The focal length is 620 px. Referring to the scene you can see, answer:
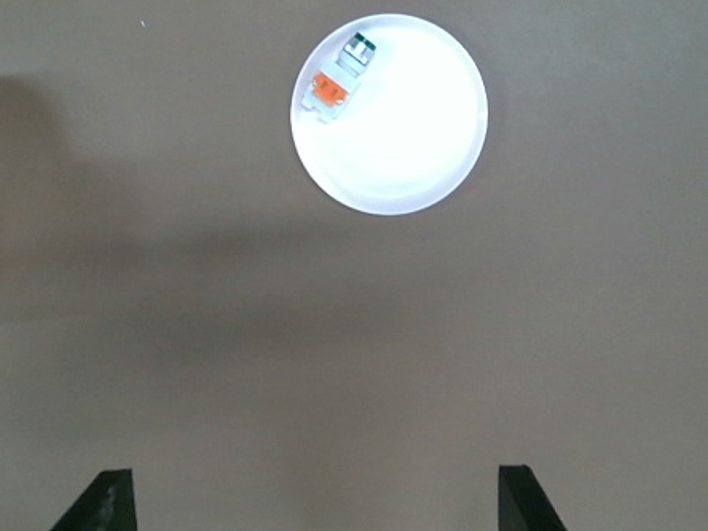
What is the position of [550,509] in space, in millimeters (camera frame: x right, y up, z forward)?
(40, -50, 126)

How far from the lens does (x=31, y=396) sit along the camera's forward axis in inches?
27.81

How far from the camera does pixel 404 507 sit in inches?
26.99

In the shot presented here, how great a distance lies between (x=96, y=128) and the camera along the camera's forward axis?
627 millimetres

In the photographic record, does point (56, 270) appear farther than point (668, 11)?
Yes

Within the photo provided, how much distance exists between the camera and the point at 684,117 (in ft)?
1.846

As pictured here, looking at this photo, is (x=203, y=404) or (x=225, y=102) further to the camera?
(x=203, y=404)

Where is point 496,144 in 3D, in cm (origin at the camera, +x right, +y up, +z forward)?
(13.6, 11.6, 58.7)

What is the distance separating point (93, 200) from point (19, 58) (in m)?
0.158

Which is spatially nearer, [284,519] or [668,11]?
[668,11]

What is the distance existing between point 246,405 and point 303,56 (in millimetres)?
372

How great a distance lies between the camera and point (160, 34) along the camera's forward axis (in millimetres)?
598

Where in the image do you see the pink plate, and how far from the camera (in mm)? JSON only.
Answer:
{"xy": [402, 149], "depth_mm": 595}

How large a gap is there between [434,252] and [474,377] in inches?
5.45

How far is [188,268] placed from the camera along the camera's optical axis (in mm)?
650

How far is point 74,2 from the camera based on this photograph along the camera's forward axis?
23.63 inches

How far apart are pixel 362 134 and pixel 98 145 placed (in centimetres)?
27.4

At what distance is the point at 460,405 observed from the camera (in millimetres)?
651
